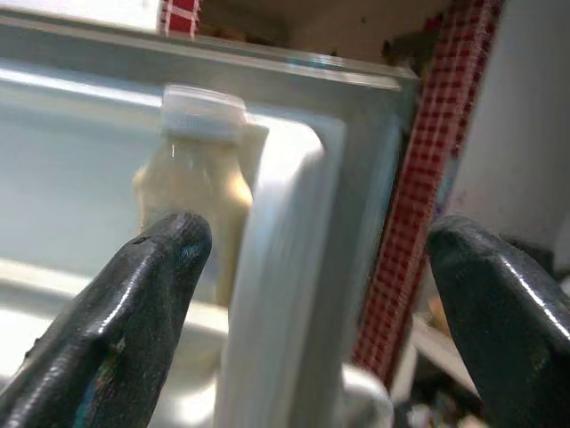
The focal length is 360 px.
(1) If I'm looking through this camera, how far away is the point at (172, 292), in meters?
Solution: Roughly 0.077m.
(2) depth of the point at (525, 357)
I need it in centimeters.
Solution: Roughly 6.4cm.
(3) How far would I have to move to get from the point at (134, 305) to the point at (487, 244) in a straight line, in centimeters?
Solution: Roughly 7.4cm.
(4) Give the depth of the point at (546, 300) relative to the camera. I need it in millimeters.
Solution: Roughly 63mm.
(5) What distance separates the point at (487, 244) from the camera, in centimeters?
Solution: Roughly 8.0cm.
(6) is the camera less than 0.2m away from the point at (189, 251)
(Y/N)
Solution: Y.
